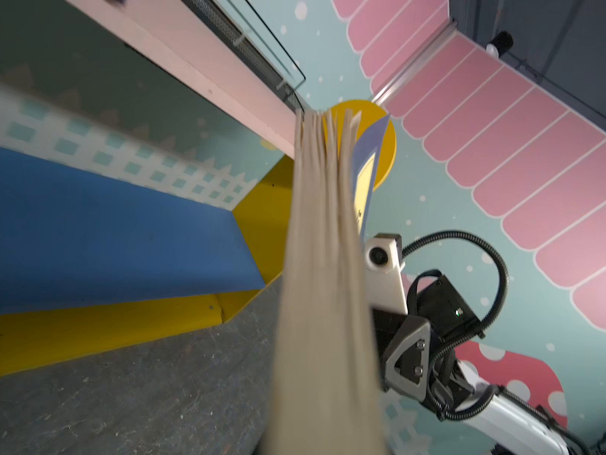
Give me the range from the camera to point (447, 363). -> 31.3 cm
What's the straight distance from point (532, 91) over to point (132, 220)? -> 98.0 cm
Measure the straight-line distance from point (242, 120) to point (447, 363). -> 35.3 cm
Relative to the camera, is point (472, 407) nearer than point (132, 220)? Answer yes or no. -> Yes
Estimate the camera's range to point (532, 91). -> 64.1 cm
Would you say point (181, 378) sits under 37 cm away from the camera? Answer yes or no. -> No
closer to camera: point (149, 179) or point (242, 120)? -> Point (242, 120)
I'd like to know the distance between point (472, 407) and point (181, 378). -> 45.1 cm
